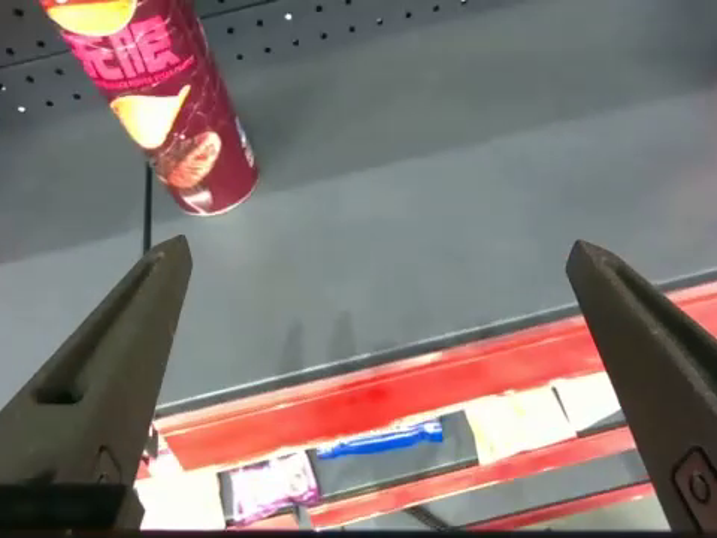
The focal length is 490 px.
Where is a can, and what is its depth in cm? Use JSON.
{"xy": [135, 39], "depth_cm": 23.7}
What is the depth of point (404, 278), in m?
0.290
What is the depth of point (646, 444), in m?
0.097
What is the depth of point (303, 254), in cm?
31.1
